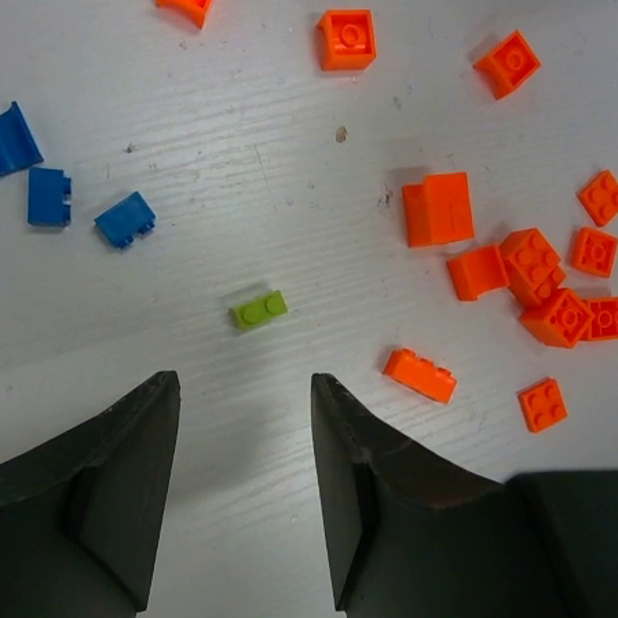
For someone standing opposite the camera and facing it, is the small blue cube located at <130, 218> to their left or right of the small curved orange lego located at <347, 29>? Right
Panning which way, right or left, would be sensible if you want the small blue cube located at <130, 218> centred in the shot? Left
